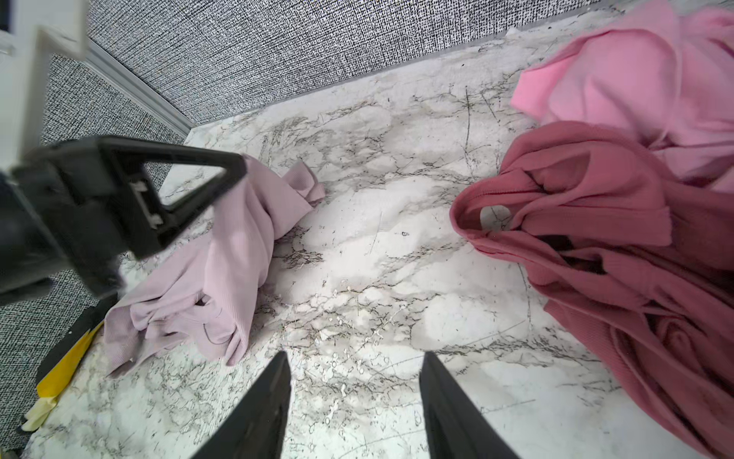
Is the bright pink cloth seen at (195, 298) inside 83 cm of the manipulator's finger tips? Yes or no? yes
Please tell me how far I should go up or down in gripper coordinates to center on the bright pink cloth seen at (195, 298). down: 18.1 cm
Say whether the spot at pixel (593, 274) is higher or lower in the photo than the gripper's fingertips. higher
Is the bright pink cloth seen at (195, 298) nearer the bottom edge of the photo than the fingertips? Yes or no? no
